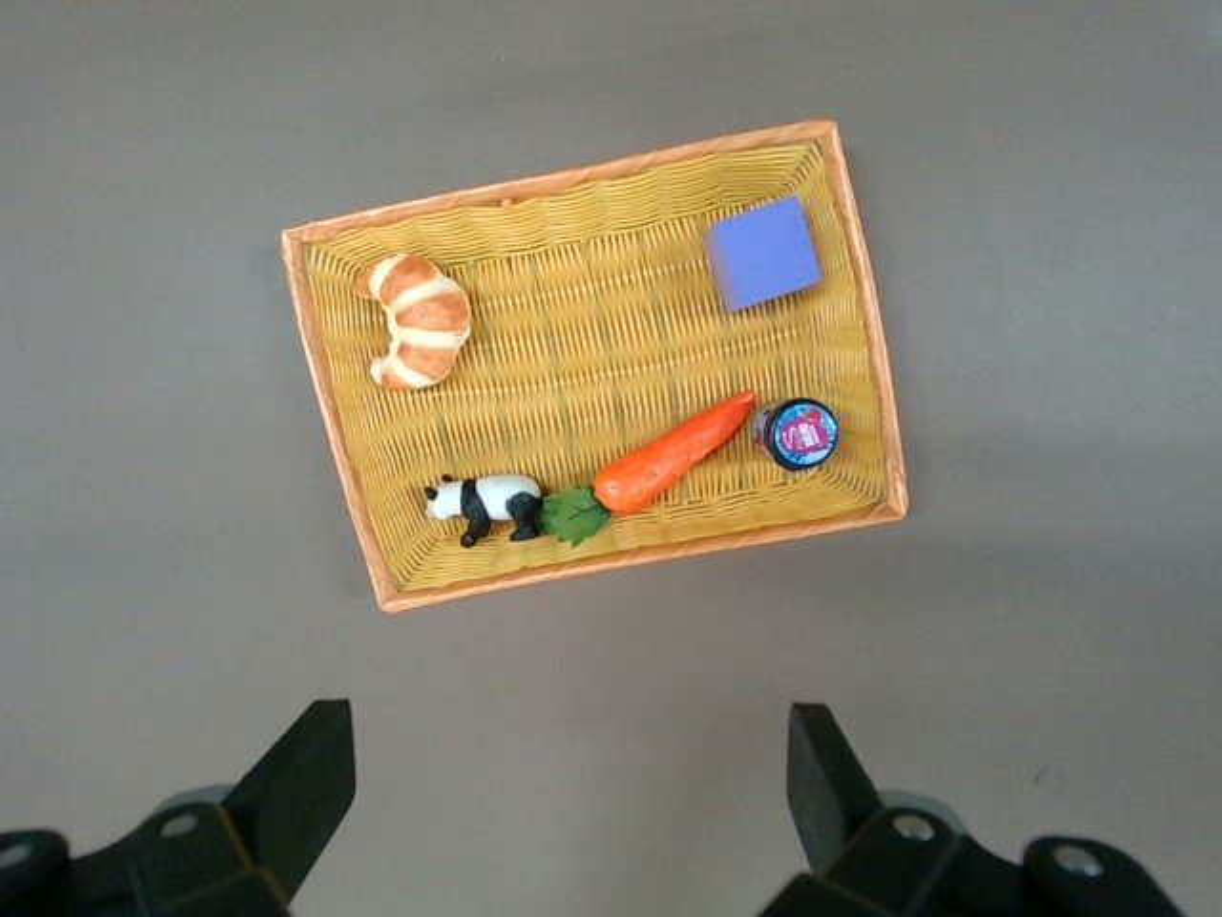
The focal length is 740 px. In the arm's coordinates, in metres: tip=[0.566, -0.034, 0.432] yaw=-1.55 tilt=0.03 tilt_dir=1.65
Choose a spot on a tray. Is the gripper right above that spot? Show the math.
Tray: pixel (573, 176)
Where the gripper would land: (618, 502)
Gap right in the picture ≈ -0.026 m
Gap up in the picture ≈ 0.231 m
Picture right, in the arm's axes = (cos(yaw), sin(yaw)) = (cos(-1.55), sin(-1.55)) = (0.021, -1.000)
Picture up, in the arm's axes = (-sin(yaw), cos(yaw)) = (1.000, 0.021)
Move = gap right × picture right + gap up × picture up = -0.026 × (0.021, -1.000) + 0.231 × (1.000, 0.021) = (0.230, 0.031) m
Goal = tip + move = (0.566, -0.034) + (0.230, 0.031) = (0.796, -0.003) m
Length of the move = √(0.230² + 0.031²) = 0.232 m
Lined up (within 0.02 m)? 0.232 ≥ 0.02, so no
